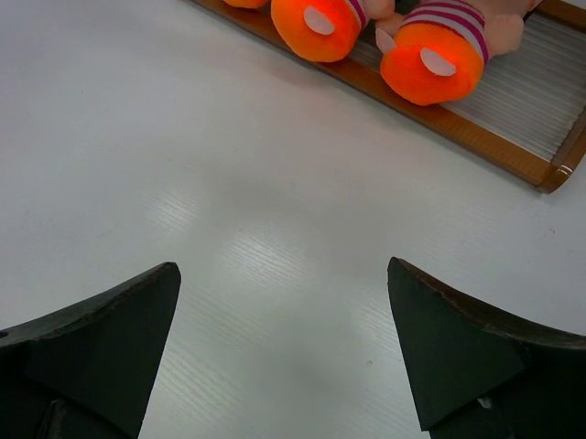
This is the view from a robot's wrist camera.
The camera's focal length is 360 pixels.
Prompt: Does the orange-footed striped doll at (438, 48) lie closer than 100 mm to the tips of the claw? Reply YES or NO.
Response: NO

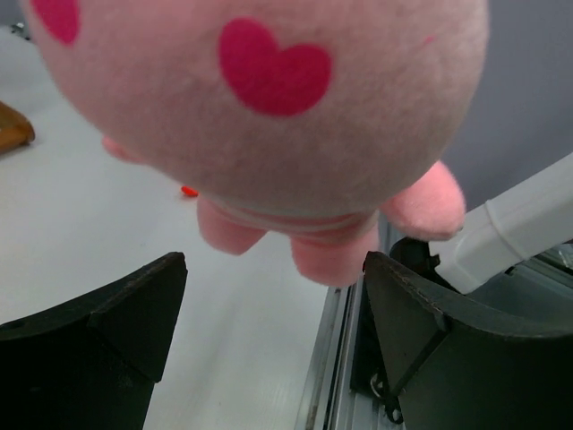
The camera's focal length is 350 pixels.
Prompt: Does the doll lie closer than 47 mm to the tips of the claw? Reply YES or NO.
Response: NO

